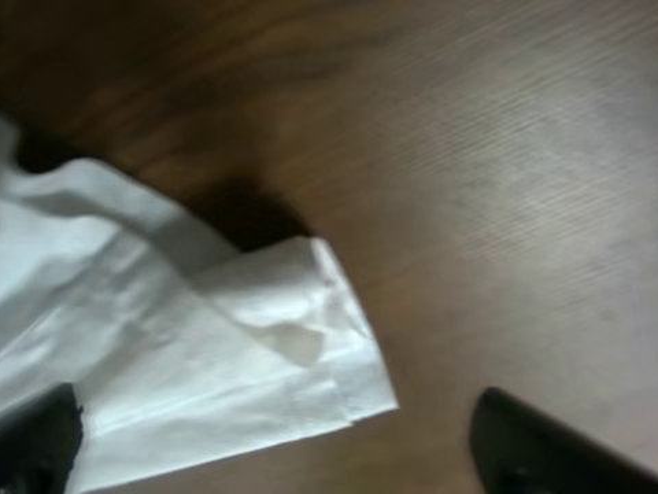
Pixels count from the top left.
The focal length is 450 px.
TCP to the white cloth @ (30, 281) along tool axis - 2.3 inches
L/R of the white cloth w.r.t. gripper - left
